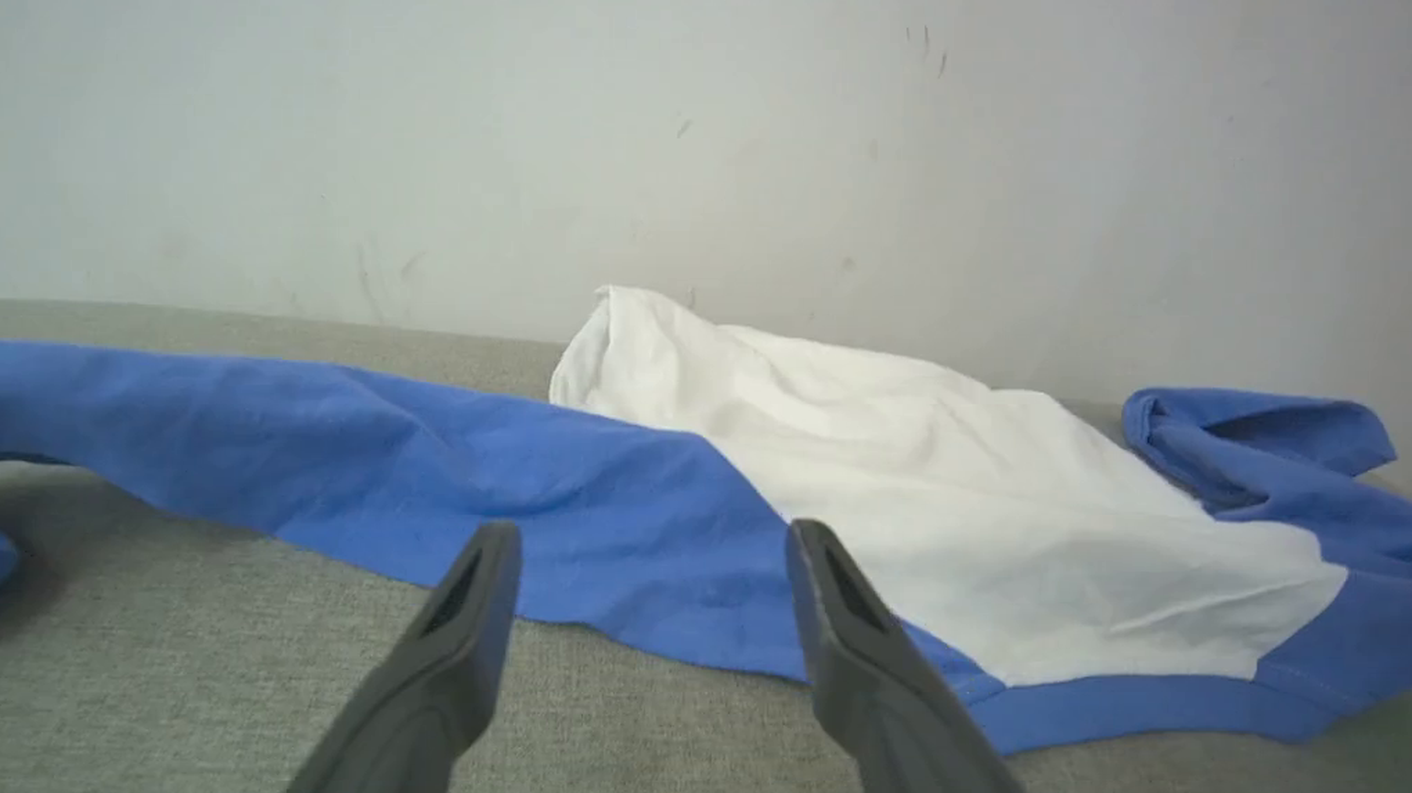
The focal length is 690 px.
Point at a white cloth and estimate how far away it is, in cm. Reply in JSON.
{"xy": [1029, 544], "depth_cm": 24.1}
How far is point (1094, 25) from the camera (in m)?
0.487
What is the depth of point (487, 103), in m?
0.483
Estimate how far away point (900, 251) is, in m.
0.571
